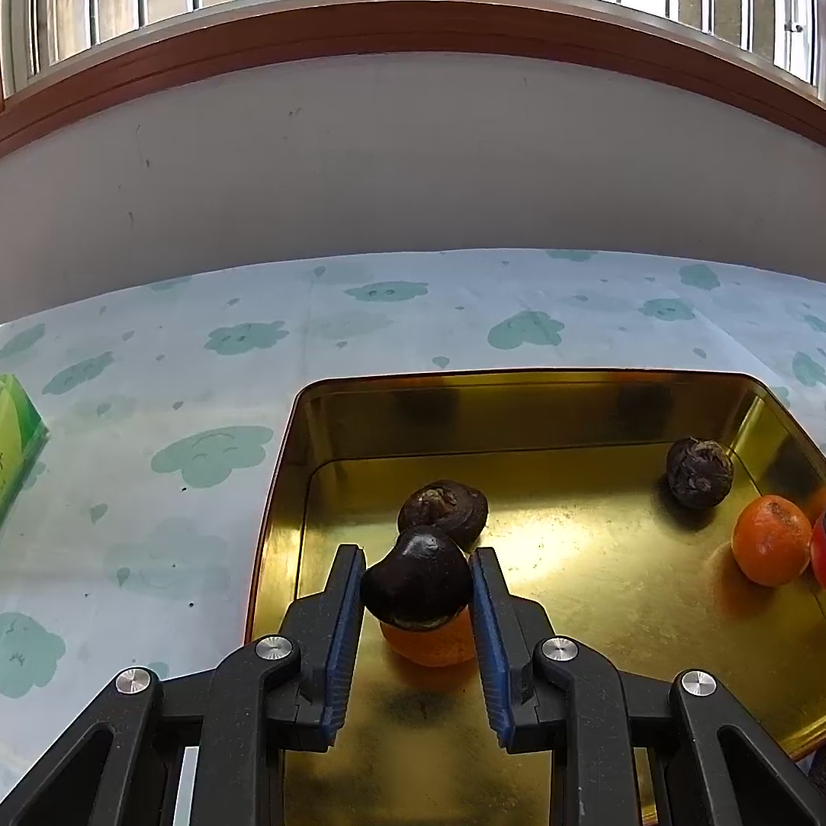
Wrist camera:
> Which side of the shiny gold metal tray at (566, 452) do I nudge, left or right, so it ends up closer to the middle of the image?
right
> If the wrinkled dark fruit at (418, 586) were moved halfway toward the orange at (769, 541), would it then be right of the orange at (769, 541) in the camera's view?
no
> Which side should I shove the orange at (769, 541) from, right or left, so it slides out of the frame across the closer side edge?
left
